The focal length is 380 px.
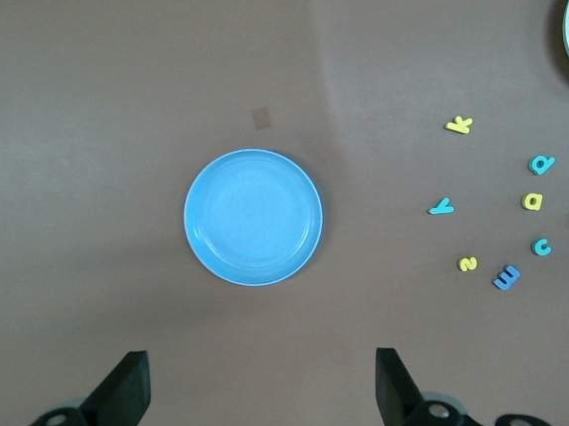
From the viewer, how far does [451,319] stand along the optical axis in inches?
23.08

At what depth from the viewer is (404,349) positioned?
0.592m

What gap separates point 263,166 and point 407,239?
0.790ft

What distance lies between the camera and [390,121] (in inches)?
21.73

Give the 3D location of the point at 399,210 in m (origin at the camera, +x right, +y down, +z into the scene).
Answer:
(0.171, -0.004, 0.567)

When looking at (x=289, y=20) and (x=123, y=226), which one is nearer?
(x=289, y=20)

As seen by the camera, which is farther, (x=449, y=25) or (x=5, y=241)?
(x=5, y=241)

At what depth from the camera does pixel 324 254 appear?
1.889 ft

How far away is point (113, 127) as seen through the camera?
0.556 metres

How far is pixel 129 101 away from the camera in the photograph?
21.68 inches

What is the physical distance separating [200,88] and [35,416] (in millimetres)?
578

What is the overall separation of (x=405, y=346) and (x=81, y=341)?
504mm

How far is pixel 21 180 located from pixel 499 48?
28.41 inches

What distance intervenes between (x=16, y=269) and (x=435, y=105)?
672 mm

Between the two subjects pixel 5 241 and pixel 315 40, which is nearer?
pixel 315 40

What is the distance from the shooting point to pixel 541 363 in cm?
59.3

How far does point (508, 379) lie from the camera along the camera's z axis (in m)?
0.596

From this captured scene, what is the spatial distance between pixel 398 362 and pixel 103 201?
0.538 metres

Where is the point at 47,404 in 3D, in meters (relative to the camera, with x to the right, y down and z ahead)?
(-0.376, 0.305, 0.607)

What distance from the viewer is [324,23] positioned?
0.536 metres

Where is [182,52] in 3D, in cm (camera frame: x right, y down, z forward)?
(-14.5, -22.8, 54.2)
